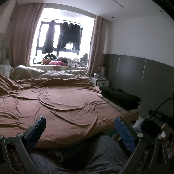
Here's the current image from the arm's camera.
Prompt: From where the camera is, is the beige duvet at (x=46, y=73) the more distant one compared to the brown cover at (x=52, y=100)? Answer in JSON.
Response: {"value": true}

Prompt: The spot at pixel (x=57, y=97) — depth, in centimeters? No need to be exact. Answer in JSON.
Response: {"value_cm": 75}

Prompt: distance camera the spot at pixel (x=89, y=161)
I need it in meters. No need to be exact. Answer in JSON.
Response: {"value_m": 0.24}

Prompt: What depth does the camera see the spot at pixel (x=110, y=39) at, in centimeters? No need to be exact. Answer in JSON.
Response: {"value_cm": 199}

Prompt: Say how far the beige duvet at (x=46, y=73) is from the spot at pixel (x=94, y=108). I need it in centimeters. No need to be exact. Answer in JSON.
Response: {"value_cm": 107}

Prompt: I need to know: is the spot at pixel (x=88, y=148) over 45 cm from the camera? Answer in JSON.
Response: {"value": false}

